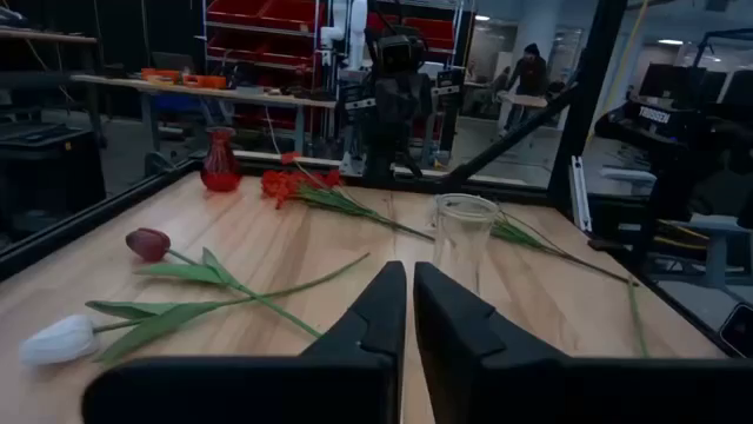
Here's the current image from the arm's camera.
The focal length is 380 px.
What is the distance between the camera and the red flower @ 147,240? Round it.
0.43 metres
Would you say the red flower @ 147,240 is left or right of the gripper?
left
